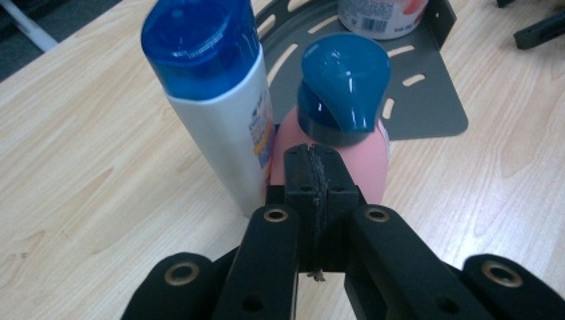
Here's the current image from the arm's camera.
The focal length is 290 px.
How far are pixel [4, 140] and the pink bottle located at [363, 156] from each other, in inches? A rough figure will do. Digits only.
14

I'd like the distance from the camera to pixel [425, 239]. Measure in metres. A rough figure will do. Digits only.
0.22

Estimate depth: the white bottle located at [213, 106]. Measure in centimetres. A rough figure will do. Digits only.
11

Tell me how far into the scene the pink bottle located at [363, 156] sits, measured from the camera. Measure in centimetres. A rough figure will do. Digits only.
14

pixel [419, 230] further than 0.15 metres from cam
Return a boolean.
True

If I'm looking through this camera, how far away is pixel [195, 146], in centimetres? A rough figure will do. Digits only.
27

